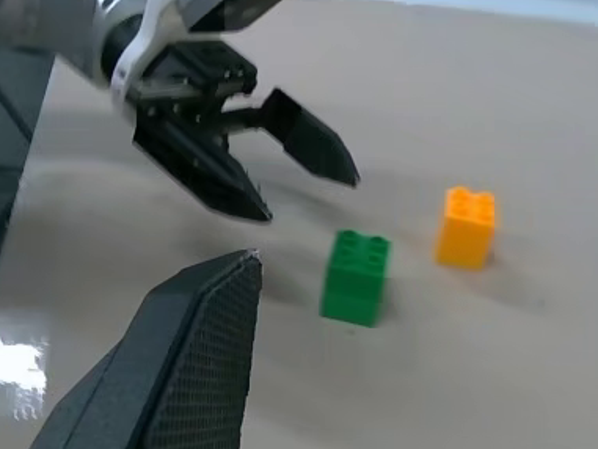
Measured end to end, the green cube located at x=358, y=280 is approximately 1.8 inches.
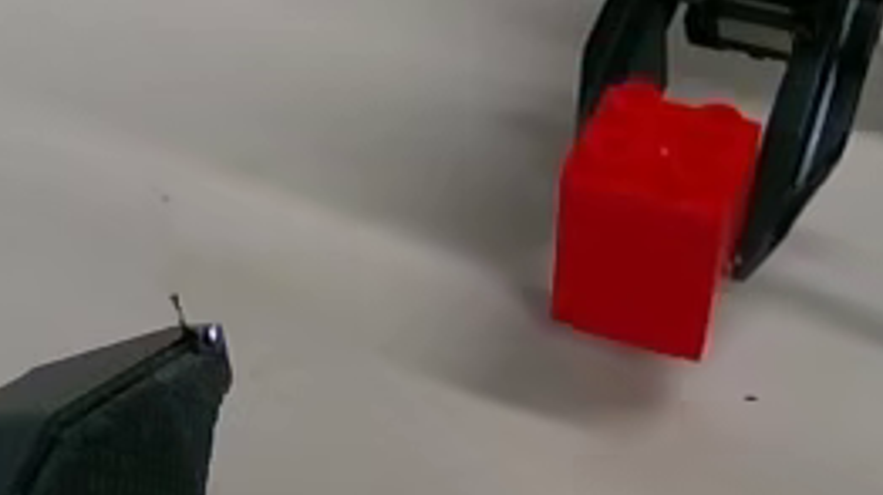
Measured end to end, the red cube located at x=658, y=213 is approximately 2.0 inches.
